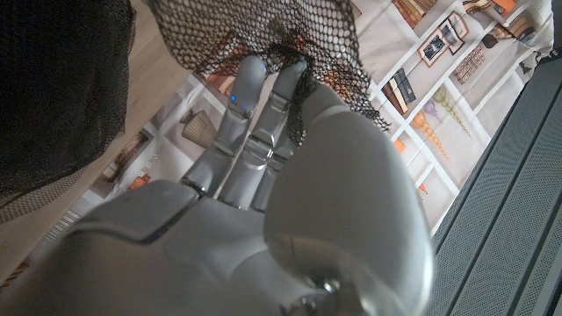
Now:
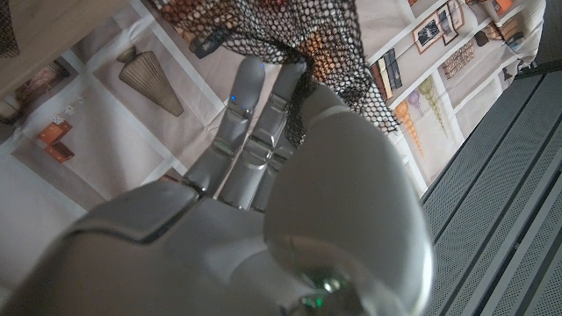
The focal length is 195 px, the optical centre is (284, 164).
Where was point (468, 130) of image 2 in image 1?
[493, 128]
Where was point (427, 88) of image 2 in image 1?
[441, 96]
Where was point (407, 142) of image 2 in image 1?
[430, 149]
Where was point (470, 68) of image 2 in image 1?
[483, 69]
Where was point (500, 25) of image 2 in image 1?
[507, 25]
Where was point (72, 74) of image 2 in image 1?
[149, 138]
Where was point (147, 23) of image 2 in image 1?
[198, 90]
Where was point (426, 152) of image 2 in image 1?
[451, 156]
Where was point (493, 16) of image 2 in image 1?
[498, 18]
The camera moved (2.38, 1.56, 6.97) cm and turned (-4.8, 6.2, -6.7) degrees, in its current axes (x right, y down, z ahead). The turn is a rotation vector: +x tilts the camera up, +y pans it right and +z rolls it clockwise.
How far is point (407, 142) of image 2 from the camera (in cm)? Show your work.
Match in image 1: (430, 149)
Lens distortion: small
Corrected for the turn = (430, 149) rotated by (4.8, -6.2, 6.7) degrees = (402, 149)
Parallax in y = 149 - 142 = 7 px, too small to triangulate
Depth by eye: about 61.2 cm
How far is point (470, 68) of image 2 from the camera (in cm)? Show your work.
Match in image 1: (483, 69)
Lens distortion: small, but non-square pixels can throw off triangulation
Depth by eye: about 64.7 cm
